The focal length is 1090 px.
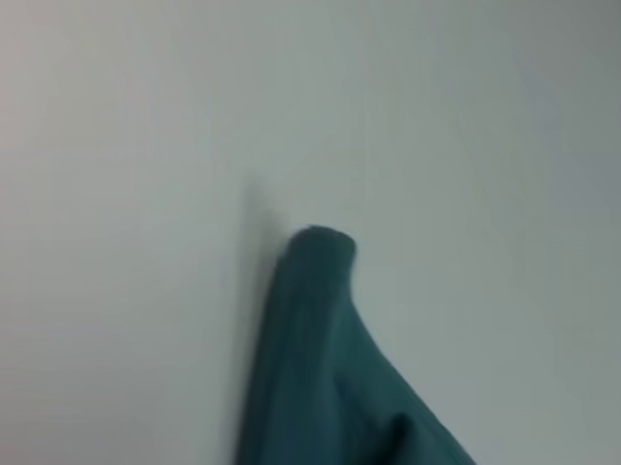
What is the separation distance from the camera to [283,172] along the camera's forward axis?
24.7cm

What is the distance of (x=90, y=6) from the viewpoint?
0.636 feet

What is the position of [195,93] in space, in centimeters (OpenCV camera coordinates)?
(-2.3, -2.8, 22.0)

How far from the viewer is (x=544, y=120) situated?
52.2cm

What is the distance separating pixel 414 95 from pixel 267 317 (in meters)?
0.150

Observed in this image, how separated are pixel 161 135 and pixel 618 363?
390 millimetres

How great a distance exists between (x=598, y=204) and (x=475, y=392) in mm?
294

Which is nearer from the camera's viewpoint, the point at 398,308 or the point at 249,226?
the point at 249,226

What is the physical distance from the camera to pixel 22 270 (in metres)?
0.160

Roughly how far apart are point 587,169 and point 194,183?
41.6cm

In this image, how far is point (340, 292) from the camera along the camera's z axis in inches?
8.87

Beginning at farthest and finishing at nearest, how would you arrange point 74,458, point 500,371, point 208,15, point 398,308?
point 500,371, point 398,308, point 208,15, point 74,458

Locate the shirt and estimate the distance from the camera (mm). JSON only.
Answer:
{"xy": [333, 456], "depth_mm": 218}

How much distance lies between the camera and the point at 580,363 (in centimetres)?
46.7

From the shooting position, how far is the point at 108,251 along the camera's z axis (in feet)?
0.590

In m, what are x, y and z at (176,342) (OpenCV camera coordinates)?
(-0.024, 0.019, 0.191)

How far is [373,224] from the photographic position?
29.0 cm
